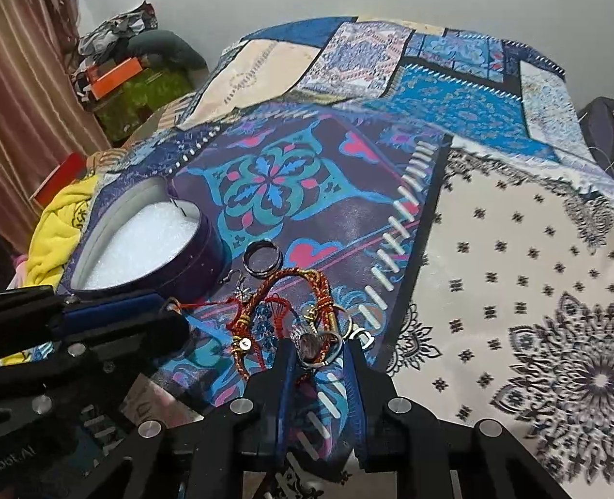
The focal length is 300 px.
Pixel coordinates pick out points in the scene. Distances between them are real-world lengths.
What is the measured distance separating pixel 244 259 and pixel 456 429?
14.1 centimetres

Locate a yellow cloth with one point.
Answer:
(58,216)

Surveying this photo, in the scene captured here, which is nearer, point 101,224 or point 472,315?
point 472,315

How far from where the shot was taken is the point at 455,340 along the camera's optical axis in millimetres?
128

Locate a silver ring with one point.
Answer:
[310,341]

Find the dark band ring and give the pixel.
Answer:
[264, 258]

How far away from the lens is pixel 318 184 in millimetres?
181

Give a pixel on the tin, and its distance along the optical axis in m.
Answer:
[208, 245], 0.157 m

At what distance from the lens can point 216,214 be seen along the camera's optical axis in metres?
0.197

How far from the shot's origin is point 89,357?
75 millimetres

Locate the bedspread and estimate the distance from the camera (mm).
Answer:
[566,319], 106 mm

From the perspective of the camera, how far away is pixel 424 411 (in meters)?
0.070

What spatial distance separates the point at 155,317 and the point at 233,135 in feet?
0.647

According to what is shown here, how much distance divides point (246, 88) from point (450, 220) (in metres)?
0.490

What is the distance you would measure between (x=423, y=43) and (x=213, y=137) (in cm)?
48.3

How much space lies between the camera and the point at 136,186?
19.4 cm

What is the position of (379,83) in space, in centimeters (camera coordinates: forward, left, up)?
(43.9, -12.0, 28.2)

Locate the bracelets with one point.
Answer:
[285, 293]

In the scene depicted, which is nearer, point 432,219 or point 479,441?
point 479,441

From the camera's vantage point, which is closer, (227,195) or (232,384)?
(232,384)

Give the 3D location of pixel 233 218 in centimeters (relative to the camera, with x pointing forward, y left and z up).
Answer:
(19.0, 4.8, 2.0)

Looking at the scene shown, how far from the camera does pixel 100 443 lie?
10.4 centimetres

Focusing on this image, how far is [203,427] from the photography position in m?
0.065
